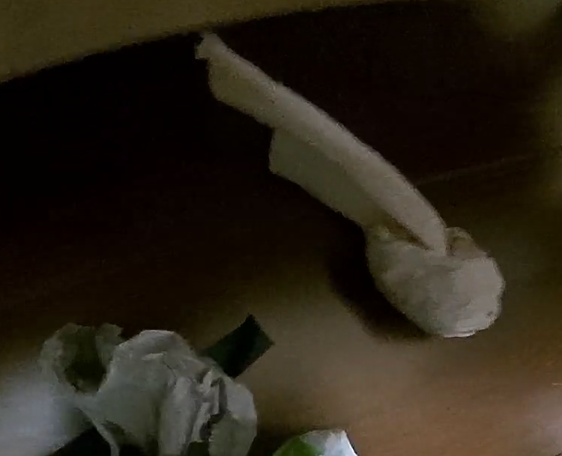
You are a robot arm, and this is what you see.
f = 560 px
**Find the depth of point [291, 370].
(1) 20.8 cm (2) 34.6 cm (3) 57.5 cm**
1

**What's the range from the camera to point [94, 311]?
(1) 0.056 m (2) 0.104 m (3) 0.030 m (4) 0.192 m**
4

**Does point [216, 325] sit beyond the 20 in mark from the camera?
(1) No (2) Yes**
1

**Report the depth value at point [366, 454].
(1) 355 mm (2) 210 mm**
2

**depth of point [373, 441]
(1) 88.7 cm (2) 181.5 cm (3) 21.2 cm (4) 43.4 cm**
3

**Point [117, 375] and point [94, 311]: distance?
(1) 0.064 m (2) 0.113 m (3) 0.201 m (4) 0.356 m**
1

